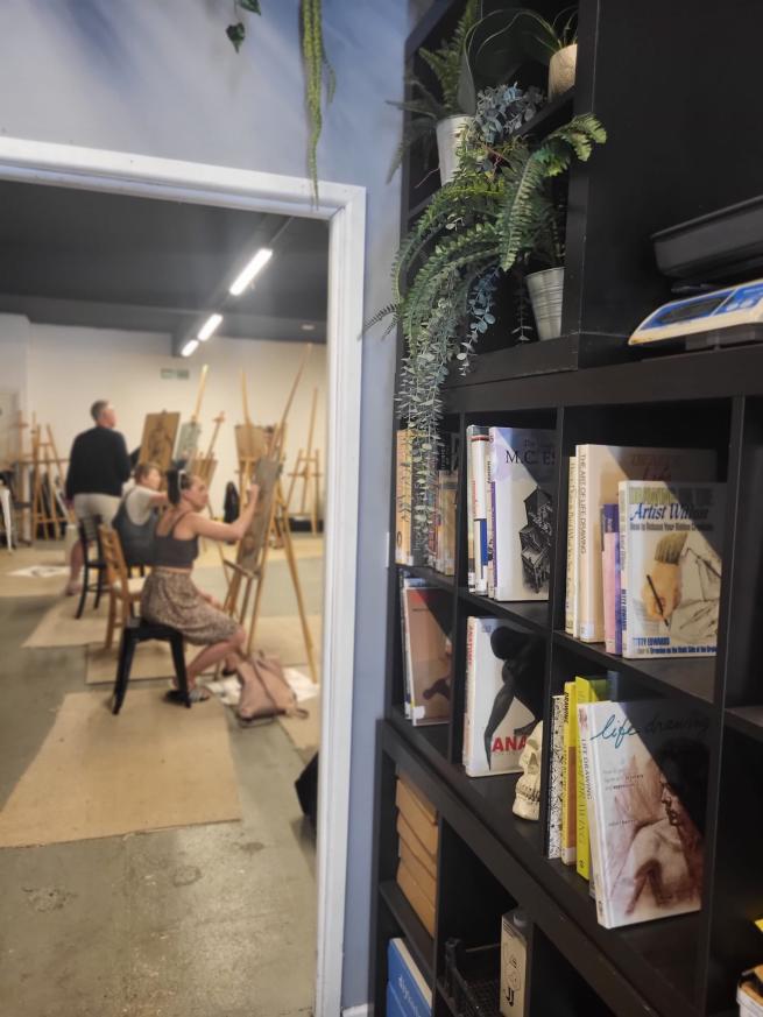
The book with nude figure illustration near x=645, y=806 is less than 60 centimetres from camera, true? No.
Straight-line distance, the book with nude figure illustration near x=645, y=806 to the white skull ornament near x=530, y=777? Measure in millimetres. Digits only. 259
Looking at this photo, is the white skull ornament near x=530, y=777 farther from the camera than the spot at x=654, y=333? Yes.
